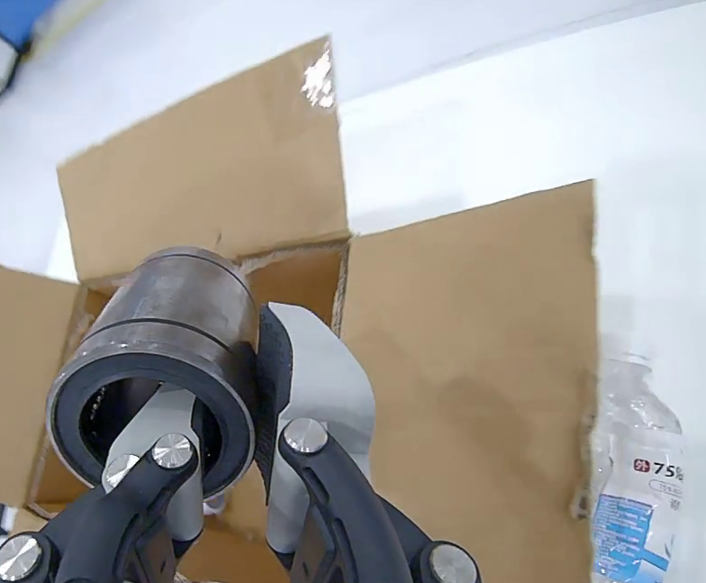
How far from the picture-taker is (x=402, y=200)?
18.45 inches

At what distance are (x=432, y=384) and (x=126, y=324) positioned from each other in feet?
0.499

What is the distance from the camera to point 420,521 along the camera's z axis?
0.639ft

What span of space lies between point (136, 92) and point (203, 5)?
55.0 cm

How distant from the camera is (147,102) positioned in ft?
6.835

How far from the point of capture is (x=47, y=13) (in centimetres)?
294.5

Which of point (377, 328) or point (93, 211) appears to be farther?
point (93, 211)

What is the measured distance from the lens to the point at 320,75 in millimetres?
265

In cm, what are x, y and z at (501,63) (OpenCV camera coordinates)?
(14.1, -22.1, 47.2)

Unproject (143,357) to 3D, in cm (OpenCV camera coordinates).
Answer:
(-4.9, 1.6, 9.2)

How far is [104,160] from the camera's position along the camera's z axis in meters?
0.363

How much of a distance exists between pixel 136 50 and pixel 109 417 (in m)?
2.905

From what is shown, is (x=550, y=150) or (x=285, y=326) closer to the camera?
(x=285, y=326)

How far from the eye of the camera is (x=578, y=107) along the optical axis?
423 millimetres

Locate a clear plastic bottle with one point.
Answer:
(634, 490)

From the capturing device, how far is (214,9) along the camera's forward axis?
2.085 metres

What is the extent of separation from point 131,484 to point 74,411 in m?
0.039

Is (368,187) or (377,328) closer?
(377,328)
